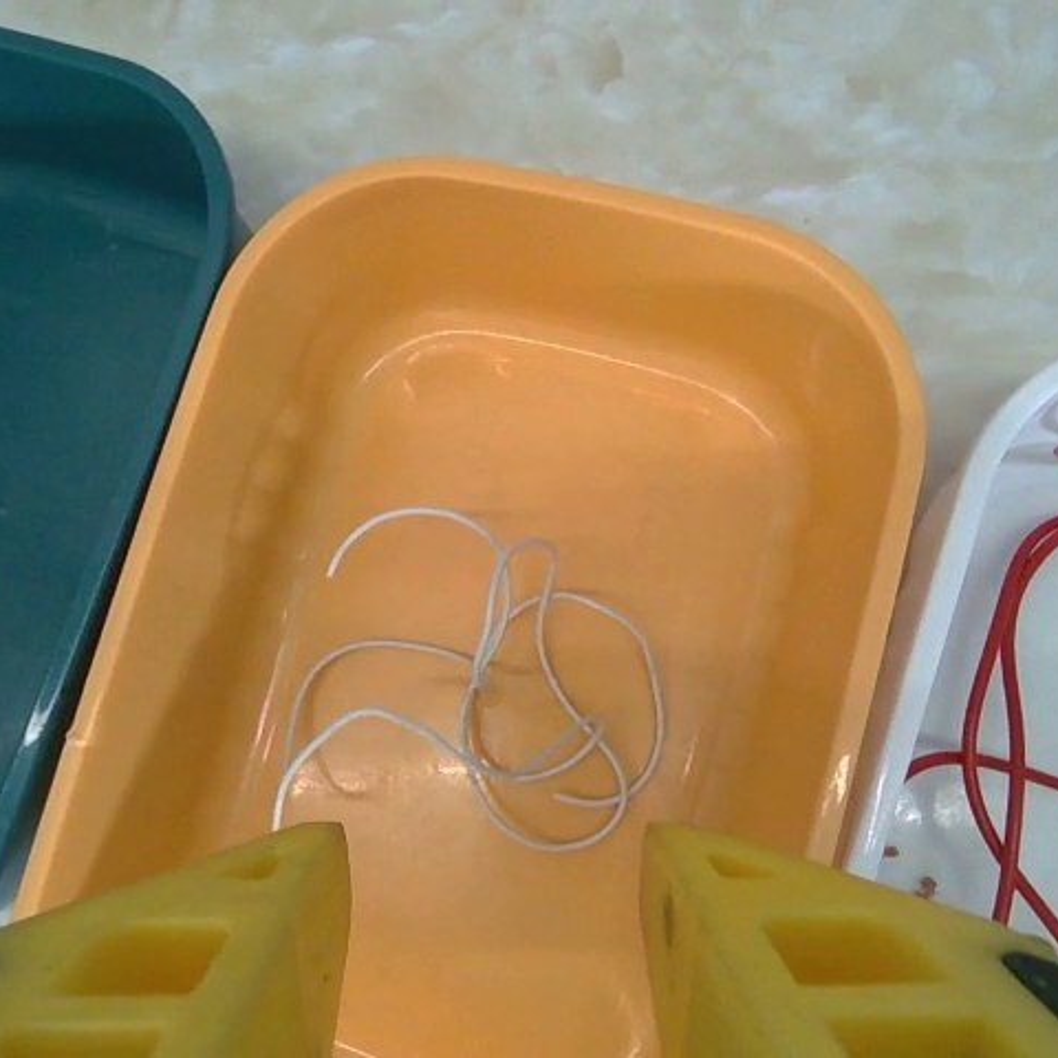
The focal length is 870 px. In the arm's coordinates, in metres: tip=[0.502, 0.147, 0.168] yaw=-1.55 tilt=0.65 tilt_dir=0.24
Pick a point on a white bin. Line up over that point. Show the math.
White bin: at (931, 574)
Spot straight below the gripper: (577, 764)
Error right in the picture ≈ 0.076 m
Error up in the picture ≈ 0.042 m
Picture right, in the arm's axes = (cos(yaw), sin(yaw)) = (cos(-1.55), sin(-1.55)) = (0.021, -1.000)
Picture up, in the arm's axes = (-sin(yaw), cos(yaw)) = (1.000, 0.021)
Move = error right * picture right + error up * picture up = 0.076 * (0.021, -1.000) + 0.042 * (1.000, 0.021) = (0.044, -0.075) m
Goal = tip + move = (0.502, 0.147) + (0.044, -0.075) = (0.546, 0.072) m
Distance to move = sqrt(0.044^2 + (-0.075)^2) = 0.087 m
Lined up before moving (within 0.02 m)? 0.087 >= 0.02, so no
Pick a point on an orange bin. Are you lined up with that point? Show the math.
Orange bin: at (512, 188)
Spot straight below the gripper: (577, 764)
Error right in the picture ≈ -0.008 m
Error up in the picture ≈ 0.133 m
Picture right, in the arm's axes = (cos(yaw), sin(yaw)) = (cos(-1.55), sin(-1.55)) = (0.021, -1.000)
Picture up, in the arm's axes = (-sin(yaw), cos(yaw)) = (1.000, 0.021)
Move = error right * picture right + error up * picture up = -0.008 * (0.021, -1.000) + 0.133 * (1.000, 0.021) = (0.133, 0.011) m
Goal = tip + move = (0.502, 0.147) + (0.133, 0.011) = (0.635, 0.158) m
Distance to move = sqrt(0.133^2 + 0.011^2) = 0.133 m
Lined up (within 0.02 m)? 0.133 >= 0.02, so no
